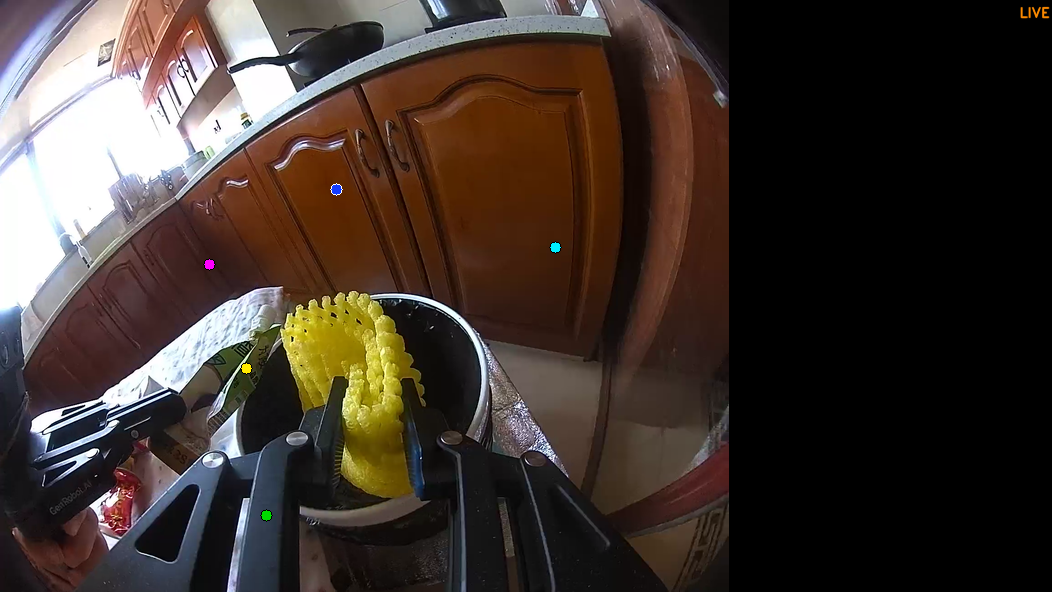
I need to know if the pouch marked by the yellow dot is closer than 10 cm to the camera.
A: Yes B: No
B
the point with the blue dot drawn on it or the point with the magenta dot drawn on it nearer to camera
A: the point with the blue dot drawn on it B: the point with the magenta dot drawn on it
A
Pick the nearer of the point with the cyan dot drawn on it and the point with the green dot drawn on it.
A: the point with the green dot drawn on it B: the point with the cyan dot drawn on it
A
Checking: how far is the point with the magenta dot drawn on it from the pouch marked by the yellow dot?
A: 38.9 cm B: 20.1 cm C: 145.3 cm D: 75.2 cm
C
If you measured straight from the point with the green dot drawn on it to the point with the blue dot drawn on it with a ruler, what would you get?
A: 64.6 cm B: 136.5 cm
A
